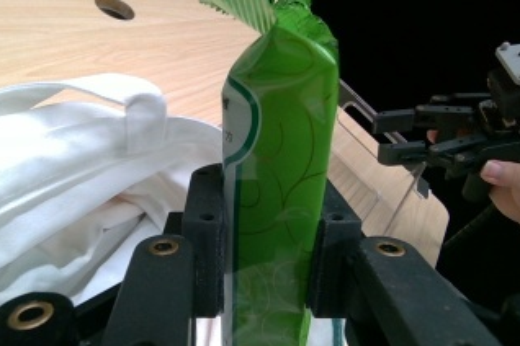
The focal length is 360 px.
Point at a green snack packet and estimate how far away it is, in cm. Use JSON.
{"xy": [282, 84], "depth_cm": 7.0}
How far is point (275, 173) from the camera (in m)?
0.078
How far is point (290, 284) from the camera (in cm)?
9.0
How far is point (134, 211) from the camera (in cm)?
26.4
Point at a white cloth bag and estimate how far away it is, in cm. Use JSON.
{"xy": [33, 186], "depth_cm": 18.7}
